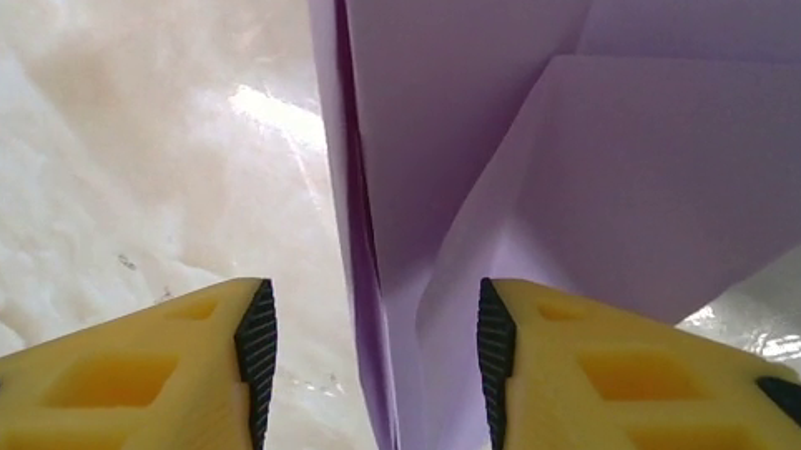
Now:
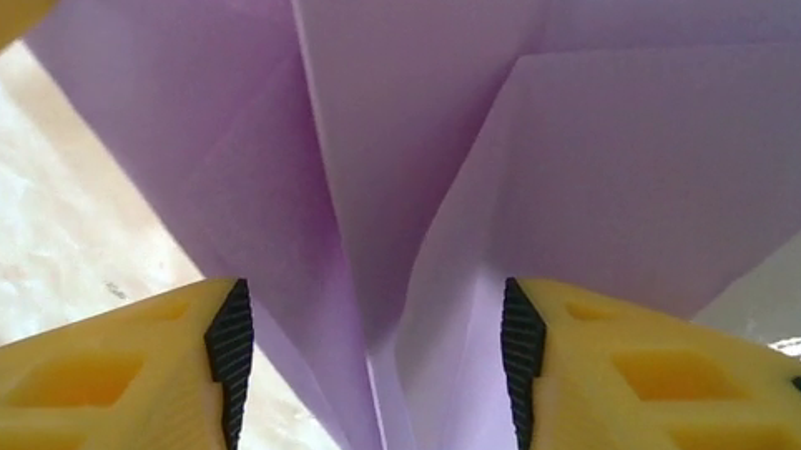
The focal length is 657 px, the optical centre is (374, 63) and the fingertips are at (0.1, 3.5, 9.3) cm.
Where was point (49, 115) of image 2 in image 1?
[66, 94]
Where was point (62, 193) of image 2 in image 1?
[78, 169]
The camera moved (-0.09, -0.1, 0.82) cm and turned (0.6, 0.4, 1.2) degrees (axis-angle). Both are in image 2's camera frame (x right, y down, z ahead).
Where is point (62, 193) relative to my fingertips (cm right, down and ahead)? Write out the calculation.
In image 1: (78, 169)
Lens distortion: small
Without the rotation = (78, 169) rotated by (-0.6, -0.4, -1.2) degrees = (74, 183)
Disparity in x = 74 - 62 = 12 px
Pixels from centre = 74 - 374 = -300 px
Depth = (focal length * move right - pixels from centre * move ahead) / disparity = (657 * (-0.09) - (-300) * 0.82) / 12 = (-59.13 - (-246)) / 12 = 186.87 / 12 = 15.6 cm
Right of the camera = (x - centre x) * depth / focal length = (62 - 374) * 15.6 / 657 = -7.4 cm
Down from the camera = (y - centre y) * depth / focal length = (193 - 63) * 15.6 / 657 = 3.1 cm
From the fingertips = (right, down, depth) - fingertips = (-7.4, 3.1, 15.6) - (0.1, 3.5, 9.3) = (-7.5, -0.4, 6.3) cm
If I closed now, would that point be between the fingertips? no
